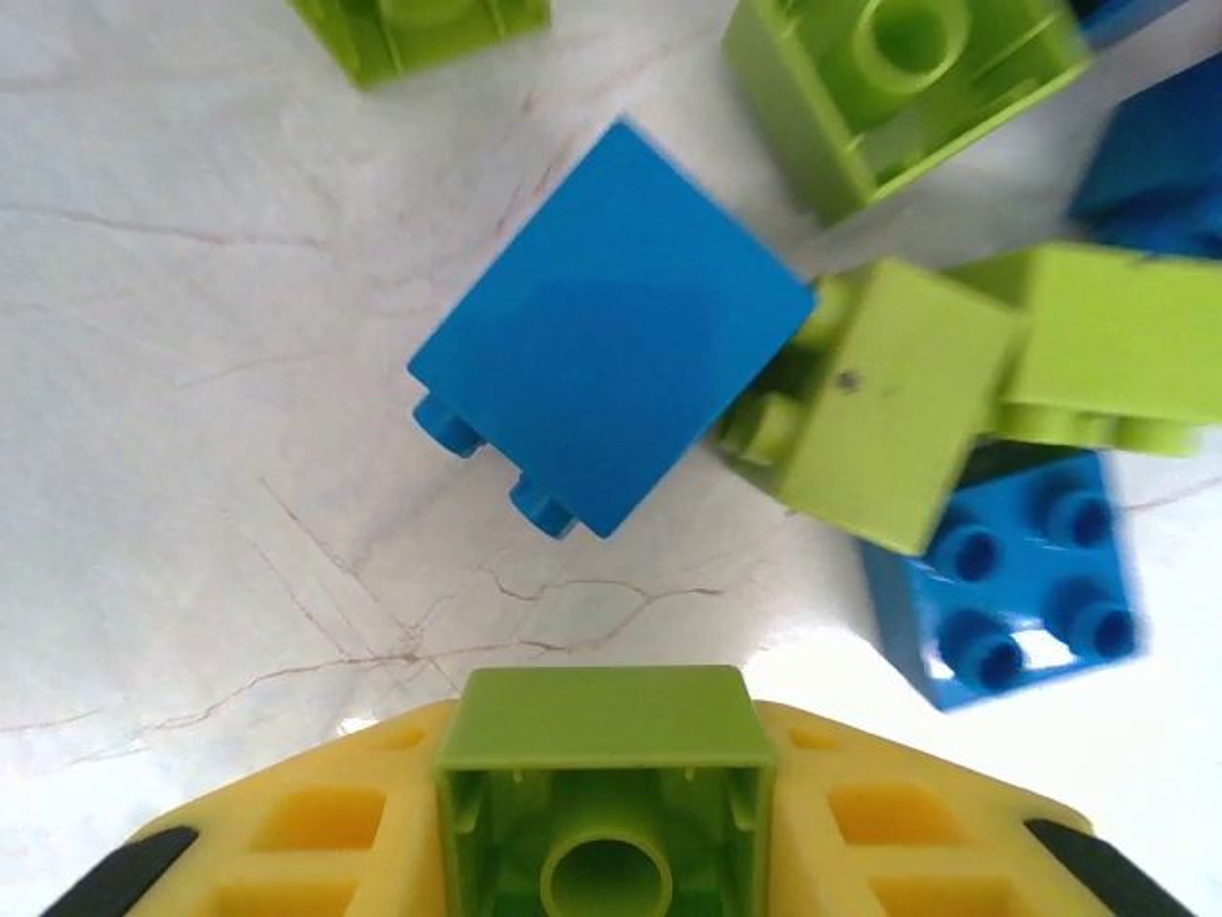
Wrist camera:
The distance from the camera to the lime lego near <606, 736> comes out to 7.3 centimeters.
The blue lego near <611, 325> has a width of 3.8 centimeters.
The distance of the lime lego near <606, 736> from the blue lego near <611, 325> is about 4.5 centimeters.
